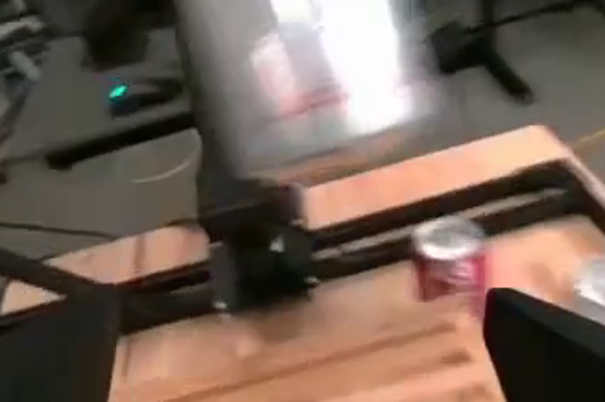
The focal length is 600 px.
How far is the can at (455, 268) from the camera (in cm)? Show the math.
Physical size ≈ 5.9 cm
Edge pixels: (414, 268), (486, 268)
Apparent size = 486 − 414 = 72 px
Depth = focal length × physical size / apparent size = 600 × 5.9 / 72 = 49.2 cm
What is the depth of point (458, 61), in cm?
271.1
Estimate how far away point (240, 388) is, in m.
0.39
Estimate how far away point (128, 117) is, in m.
1.01
